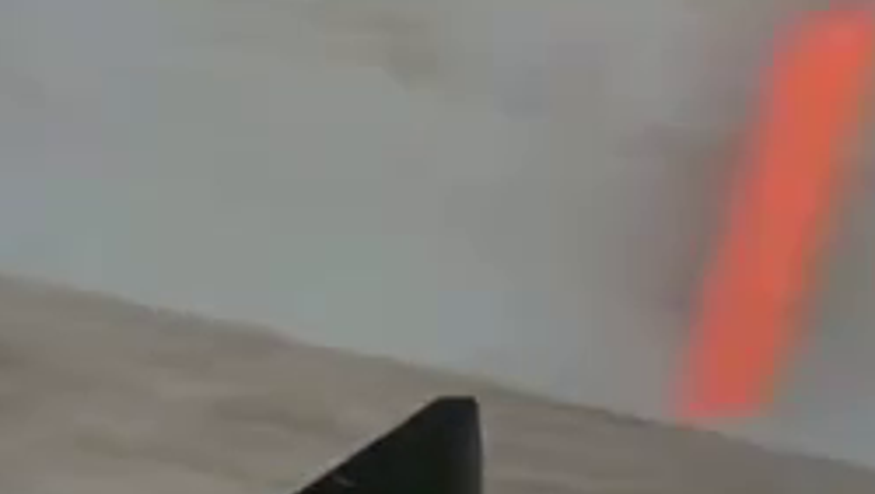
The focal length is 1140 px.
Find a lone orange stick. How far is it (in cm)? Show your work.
Location: (782, 204)
Edges: (710, 419), (849, 3)
Size in pixels = √((849 − 710)² + (419 − 3)²) = 439 px
Physical size ≈ 6.3 cm
Depth = focal length × physical size ÷ size in pixels = 1140 × 6.3 ÷ 439 = 16.4 cm
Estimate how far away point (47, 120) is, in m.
0.175
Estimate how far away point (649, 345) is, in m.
0.169
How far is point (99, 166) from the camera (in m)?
0.176
